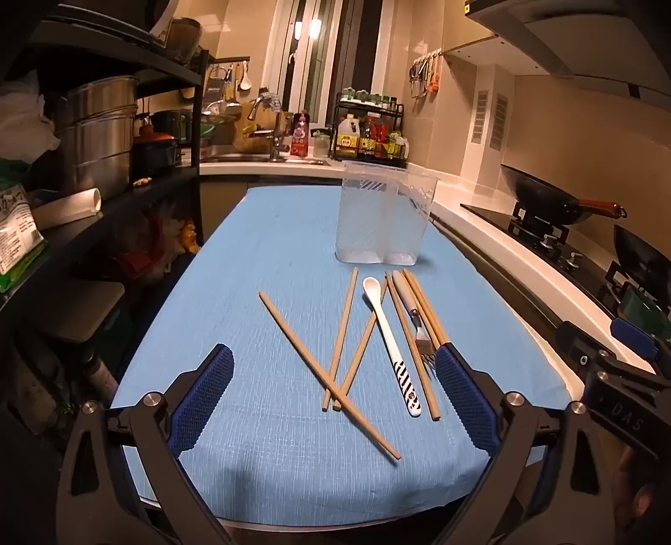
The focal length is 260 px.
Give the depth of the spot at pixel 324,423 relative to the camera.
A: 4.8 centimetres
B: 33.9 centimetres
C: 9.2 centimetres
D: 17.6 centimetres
D: 17.6 centimetres
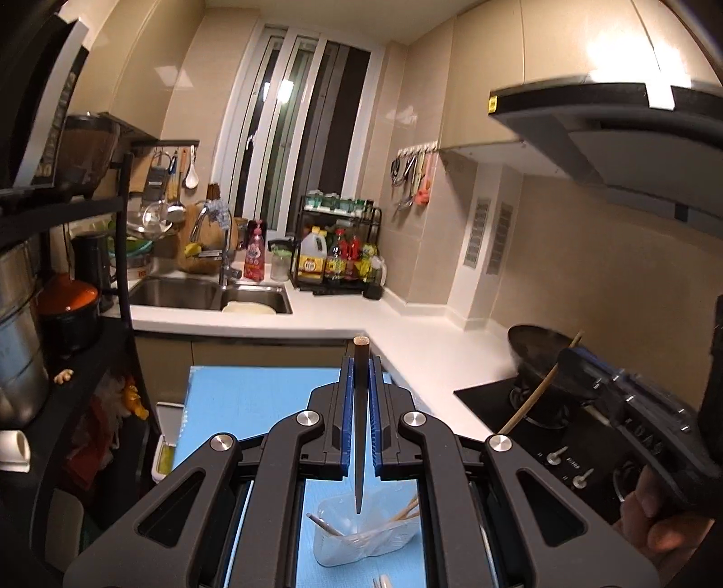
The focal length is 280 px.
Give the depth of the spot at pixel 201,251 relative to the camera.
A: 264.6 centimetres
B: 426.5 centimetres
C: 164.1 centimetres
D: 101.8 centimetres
D: 101.8 centimetres
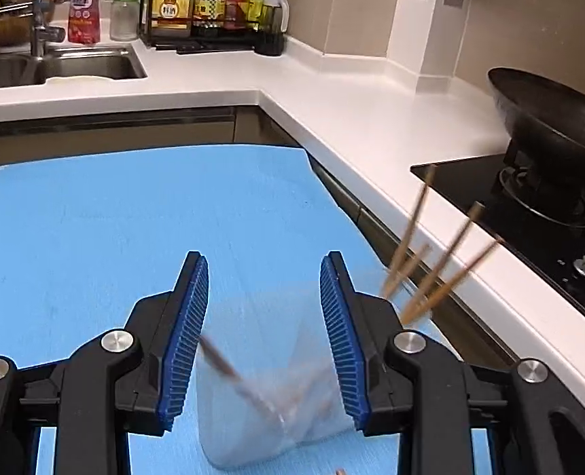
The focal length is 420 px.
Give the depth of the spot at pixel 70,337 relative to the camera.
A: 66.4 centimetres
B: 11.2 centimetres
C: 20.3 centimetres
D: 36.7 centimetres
D: 36.7 centimetres
